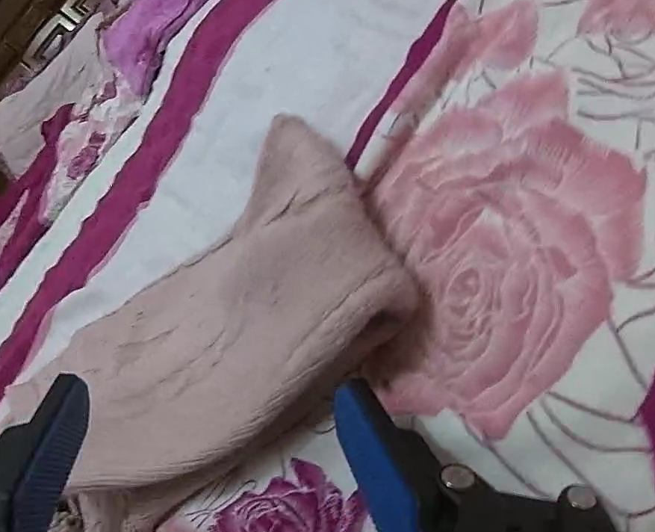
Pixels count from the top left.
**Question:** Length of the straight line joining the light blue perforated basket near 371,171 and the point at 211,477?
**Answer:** I don't see a light blue perforated basket.

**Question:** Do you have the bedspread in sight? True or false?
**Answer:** true

